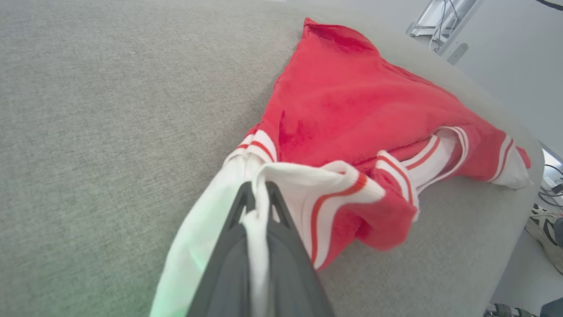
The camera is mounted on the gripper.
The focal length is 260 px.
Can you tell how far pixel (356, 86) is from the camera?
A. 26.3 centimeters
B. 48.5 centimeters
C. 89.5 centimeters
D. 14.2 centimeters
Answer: A. 26.3 centimeters
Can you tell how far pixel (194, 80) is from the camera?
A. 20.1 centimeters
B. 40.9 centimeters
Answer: A. 20.1 centimeters
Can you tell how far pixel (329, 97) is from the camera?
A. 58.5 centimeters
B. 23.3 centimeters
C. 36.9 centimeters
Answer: B. 23.3 centimeters
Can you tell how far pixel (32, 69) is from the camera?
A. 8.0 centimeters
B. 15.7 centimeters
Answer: B. 15.7 centimeters
